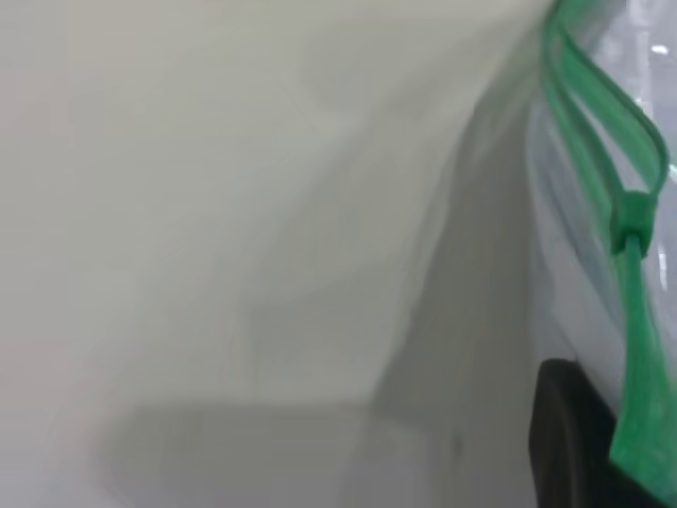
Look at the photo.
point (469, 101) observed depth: 23 cm.
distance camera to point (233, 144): 21 cm.
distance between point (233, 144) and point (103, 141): 4 cm.
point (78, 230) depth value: 19 cm.
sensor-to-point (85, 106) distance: 21 cm.
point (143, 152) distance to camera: 20 cm.
